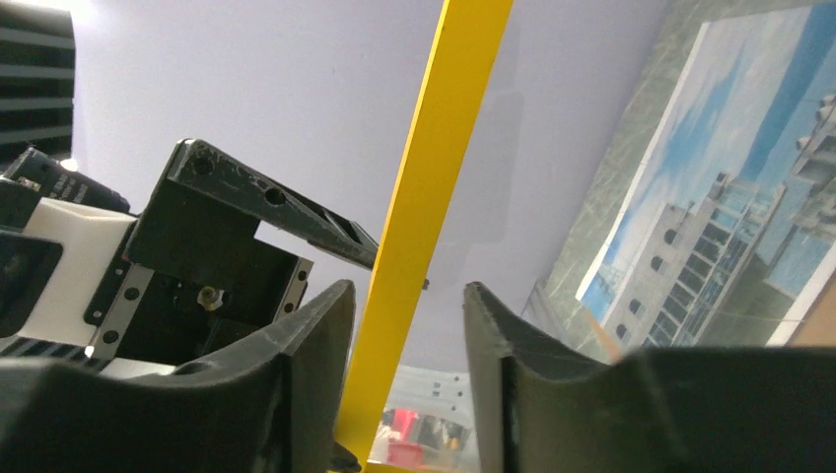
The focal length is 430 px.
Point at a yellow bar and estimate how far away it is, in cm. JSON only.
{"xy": [471, 22], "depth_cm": 13.0}
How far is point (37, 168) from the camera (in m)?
0.21
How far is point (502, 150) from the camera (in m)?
0.70
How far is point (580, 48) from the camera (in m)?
0.64
